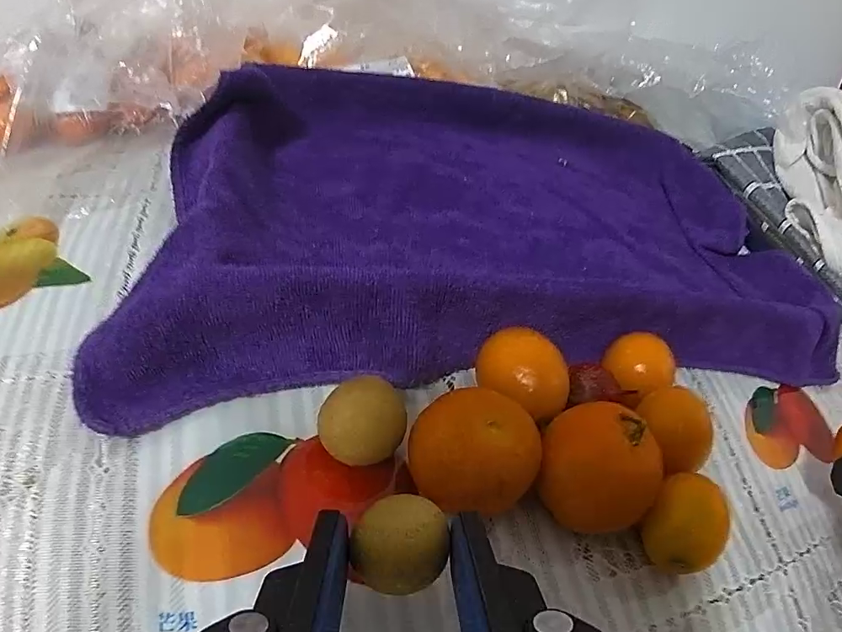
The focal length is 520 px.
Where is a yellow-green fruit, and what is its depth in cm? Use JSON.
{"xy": [362, 409], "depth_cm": 15.1}
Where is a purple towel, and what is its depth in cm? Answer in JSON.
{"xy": [449, 232], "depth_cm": 23.8}
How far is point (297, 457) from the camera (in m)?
0.160
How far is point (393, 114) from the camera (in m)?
0.300
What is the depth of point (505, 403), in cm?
15.3
